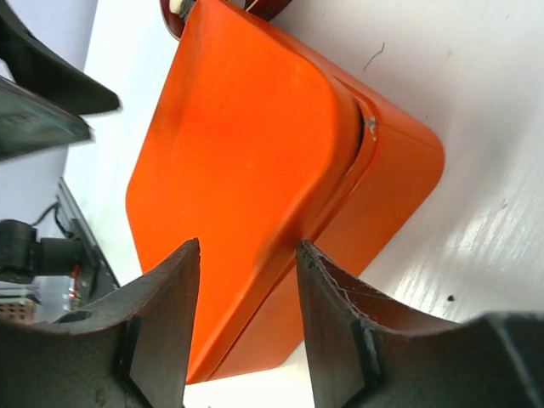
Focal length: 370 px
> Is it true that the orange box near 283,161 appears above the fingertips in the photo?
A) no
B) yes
B
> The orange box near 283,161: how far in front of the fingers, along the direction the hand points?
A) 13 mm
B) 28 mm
B
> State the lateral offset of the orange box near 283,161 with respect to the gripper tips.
15 mm right
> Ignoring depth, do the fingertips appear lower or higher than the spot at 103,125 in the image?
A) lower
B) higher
A
